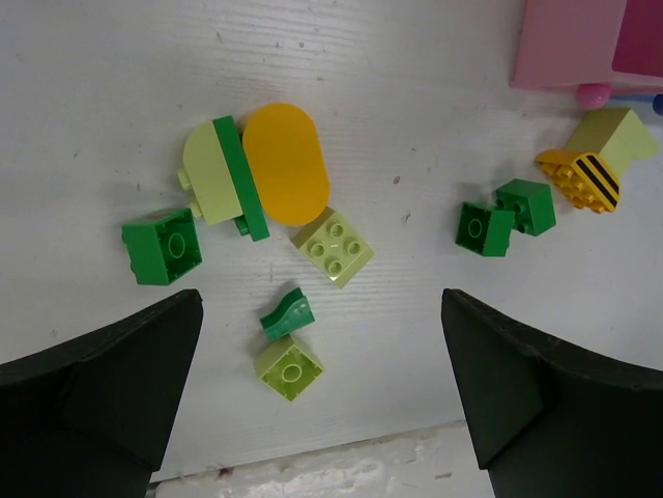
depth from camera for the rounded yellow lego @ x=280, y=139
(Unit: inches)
7.9 in.
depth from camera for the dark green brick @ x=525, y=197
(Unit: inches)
10.6 in.
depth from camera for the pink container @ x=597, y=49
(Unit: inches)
8.4 in.
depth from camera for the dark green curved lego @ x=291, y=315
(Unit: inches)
9.9 in.
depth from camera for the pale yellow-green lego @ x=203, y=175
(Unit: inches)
7.7 in.
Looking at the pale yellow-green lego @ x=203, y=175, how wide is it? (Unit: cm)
2.4 cm.
